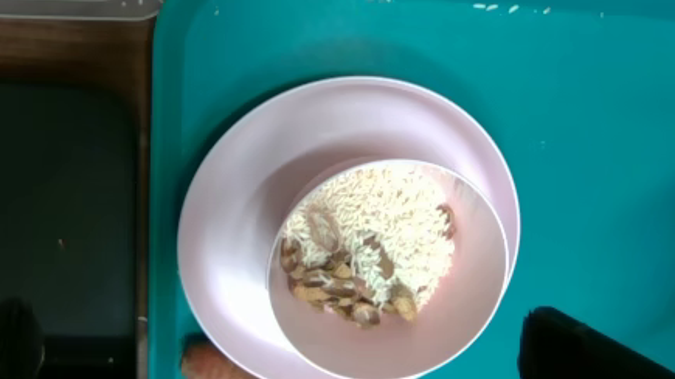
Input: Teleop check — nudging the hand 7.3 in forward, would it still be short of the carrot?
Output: No
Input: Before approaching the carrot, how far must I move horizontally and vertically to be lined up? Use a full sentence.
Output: The lateral and vertical move bringing the gripper in line with the carrot is 2 in left and 6 in down.
